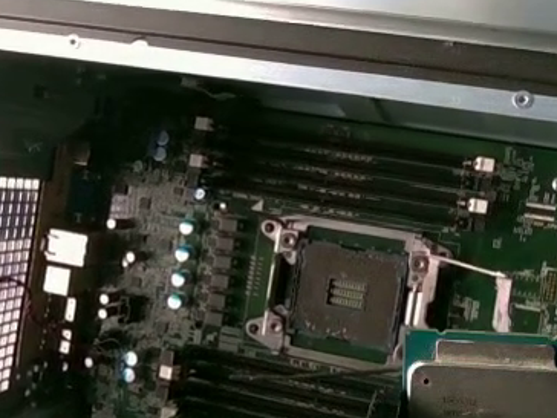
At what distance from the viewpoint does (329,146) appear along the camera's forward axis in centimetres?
31.5

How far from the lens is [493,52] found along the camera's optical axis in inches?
6.23

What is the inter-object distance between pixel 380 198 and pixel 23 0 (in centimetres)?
18.4

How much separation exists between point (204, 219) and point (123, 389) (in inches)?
4.20

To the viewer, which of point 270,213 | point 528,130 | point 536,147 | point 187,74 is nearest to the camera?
point 187,74

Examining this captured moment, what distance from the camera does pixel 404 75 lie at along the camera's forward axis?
166mm

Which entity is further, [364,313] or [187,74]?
[364,313]

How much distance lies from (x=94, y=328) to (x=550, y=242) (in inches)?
9.78

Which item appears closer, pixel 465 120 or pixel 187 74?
pixel 187 74

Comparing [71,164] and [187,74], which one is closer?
[187,74]

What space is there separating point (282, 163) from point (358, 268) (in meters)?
0.068

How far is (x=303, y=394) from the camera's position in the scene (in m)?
0.320

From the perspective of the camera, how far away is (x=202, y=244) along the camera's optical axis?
1.104 ft

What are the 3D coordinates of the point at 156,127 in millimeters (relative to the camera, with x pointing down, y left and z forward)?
(-45, 66, 339)

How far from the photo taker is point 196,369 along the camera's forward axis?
336 mm

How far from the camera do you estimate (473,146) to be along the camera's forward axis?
0.293 m

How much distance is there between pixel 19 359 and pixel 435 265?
0.721ft

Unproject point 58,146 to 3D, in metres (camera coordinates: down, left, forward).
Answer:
(-0.033, 0.113, 0.323)

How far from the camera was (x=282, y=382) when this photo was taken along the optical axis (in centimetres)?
32.5

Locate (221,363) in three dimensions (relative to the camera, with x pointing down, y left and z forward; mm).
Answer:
(82, 30, 333)

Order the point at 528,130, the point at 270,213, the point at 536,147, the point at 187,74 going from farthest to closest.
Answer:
the point at 270,213 → the point at 536,147 → the point at 528,130 → the point at 187,74

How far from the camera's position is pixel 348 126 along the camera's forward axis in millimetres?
313

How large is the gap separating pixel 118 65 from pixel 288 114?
0.138 meters
